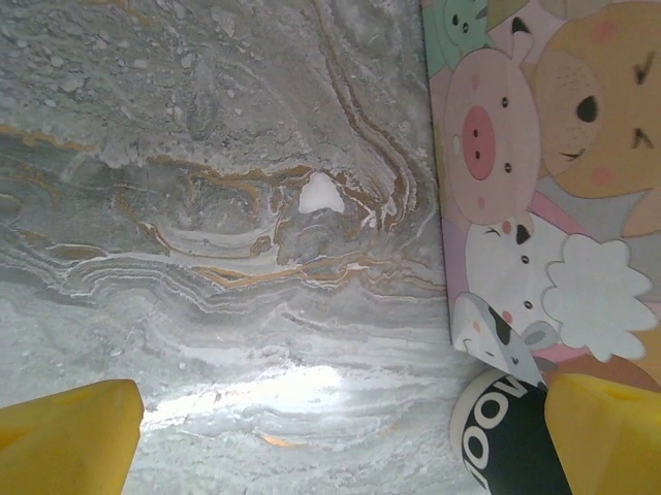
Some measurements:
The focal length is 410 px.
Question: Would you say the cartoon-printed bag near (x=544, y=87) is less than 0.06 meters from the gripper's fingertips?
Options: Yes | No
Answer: No

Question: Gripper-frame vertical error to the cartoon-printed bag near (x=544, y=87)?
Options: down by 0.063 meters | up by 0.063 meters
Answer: up by 0.063 meters

